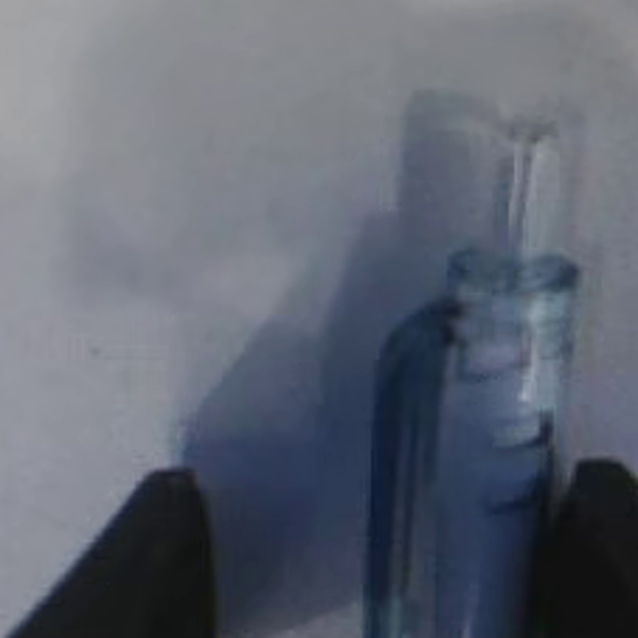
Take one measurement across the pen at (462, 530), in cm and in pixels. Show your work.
Physical span ≈ 1.5 cm
Endpoints: (370, 521), (538, 539)
Apparent span = sqrt((538 - 370)^2 + (539 - 521)^2) = 169 px
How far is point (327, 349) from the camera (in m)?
0.119
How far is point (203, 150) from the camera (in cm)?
11.5
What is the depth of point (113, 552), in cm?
10.0
